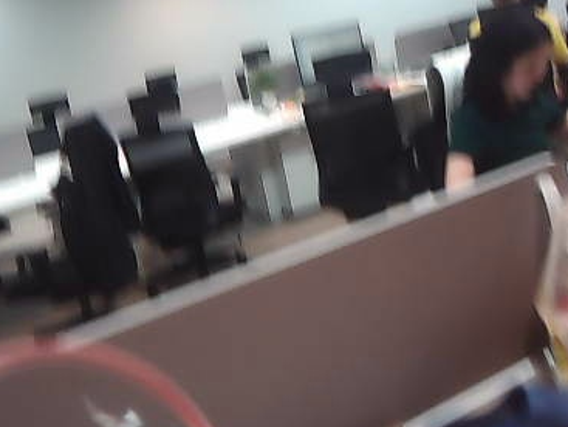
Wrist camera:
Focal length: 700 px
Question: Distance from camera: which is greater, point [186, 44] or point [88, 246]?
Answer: point [186, 44]

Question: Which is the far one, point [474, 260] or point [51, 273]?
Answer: point [51, 273]

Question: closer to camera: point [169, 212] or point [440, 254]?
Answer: point [440, 254]

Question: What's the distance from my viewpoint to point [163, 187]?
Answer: 3.78 metres

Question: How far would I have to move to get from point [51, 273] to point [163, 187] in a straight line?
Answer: 0.82 metres

